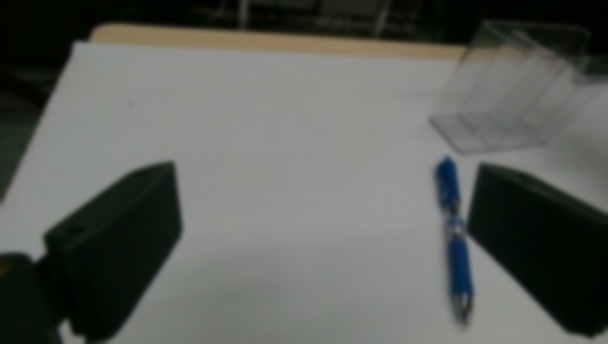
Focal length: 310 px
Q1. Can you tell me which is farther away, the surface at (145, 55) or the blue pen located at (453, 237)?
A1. The surface at (145, 55).

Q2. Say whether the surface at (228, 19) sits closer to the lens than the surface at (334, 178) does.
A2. Nope.

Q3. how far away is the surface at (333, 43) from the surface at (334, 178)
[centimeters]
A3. 29.6 centimeters.

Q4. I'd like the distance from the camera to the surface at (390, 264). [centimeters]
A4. 19.9 centimeters.

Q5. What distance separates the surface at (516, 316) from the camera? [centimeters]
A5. 19.0 centimeters.

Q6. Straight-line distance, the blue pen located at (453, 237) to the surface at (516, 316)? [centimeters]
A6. 5.7 centimeters.

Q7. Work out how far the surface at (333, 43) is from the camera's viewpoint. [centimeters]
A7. 46.3 centimeters.

